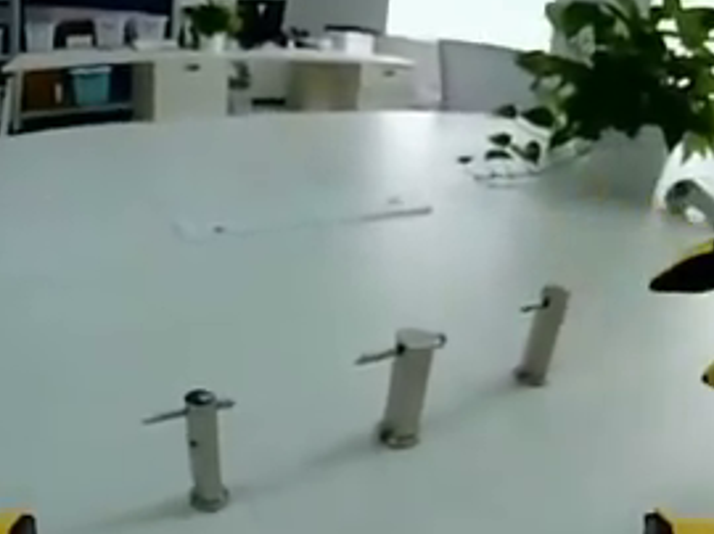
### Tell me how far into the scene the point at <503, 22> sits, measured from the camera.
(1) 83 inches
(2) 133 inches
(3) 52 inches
2

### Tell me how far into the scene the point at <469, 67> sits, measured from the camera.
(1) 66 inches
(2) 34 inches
1

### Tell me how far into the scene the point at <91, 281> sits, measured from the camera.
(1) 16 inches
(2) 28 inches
1

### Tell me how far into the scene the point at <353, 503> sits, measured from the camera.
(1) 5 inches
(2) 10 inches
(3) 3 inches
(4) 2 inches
2

